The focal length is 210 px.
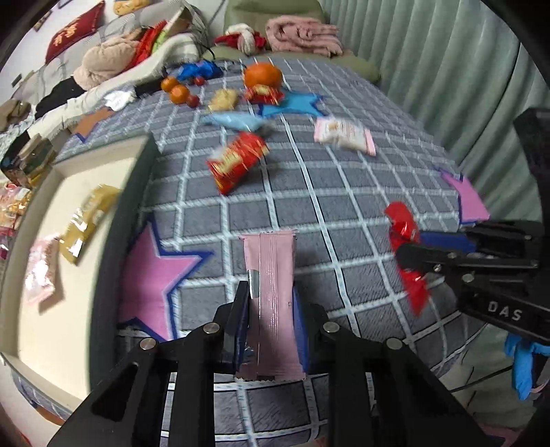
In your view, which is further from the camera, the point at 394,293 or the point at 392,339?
the point at 394,293

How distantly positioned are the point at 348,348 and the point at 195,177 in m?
0.203

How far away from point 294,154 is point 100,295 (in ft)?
0.766

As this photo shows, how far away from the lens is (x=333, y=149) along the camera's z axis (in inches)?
9.59

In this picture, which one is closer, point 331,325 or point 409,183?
point 331,325

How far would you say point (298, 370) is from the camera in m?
0.097

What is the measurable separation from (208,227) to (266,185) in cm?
7.1

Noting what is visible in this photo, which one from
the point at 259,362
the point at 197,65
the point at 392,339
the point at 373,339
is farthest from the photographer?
the point at 197,65

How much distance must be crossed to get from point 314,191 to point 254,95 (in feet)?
0.676

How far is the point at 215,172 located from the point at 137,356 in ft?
0.546

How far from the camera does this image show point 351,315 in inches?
5.63

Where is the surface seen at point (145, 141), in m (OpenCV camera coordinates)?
(-0.137, -0.103, 0.187)

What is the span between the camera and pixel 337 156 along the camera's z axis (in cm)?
23.6

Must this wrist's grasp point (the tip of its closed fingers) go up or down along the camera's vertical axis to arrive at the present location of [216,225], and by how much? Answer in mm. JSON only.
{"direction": "up", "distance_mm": 43}

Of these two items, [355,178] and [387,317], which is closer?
[387,317]

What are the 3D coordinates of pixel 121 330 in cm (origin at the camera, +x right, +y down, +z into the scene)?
(-11.6, 7.6, 12.4)

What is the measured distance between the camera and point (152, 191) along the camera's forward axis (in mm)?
195

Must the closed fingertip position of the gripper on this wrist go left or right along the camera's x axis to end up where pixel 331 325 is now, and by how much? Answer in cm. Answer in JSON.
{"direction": "right", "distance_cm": 2.6}

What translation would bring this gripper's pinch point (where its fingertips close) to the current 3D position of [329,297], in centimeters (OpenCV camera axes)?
(4.5, 1.3, 2.1)

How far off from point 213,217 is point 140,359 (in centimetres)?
14.1

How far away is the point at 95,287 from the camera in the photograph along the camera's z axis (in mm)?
104

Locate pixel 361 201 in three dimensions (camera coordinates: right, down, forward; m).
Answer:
(0.095, -0.034, 0.202)

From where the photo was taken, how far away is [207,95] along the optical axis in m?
0.317

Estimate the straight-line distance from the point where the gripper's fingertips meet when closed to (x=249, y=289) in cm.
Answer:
2.1

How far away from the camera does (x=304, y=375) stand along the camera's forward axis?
95 millimetres

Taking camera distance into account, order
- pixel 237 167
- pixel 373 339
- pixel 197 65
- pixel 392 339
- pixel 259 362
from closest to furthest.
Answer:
pixel 392 339
pixel 259 362
pixel 373 339
pixel 237 167
pixel 197 65

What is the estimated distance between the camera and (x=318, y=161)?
8.98 inches
